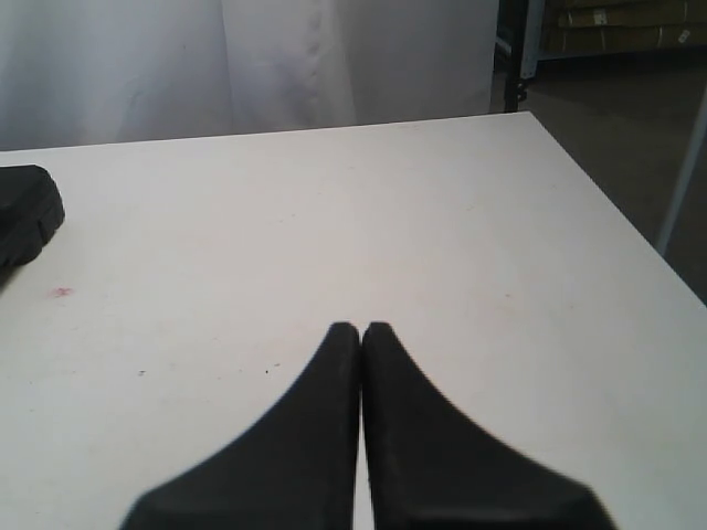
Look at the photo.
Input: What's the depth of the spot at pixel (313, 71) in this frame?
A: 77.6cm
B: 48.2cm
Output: A: 77.6cm
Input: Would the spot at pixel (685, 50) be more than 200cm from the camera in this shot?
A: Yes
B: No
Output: A: Yes
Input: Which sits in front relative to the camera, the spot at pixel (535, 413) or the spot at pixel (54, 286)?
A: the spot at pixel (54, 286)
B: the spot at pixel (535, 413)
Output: B: the spot at pixel (535, 413)
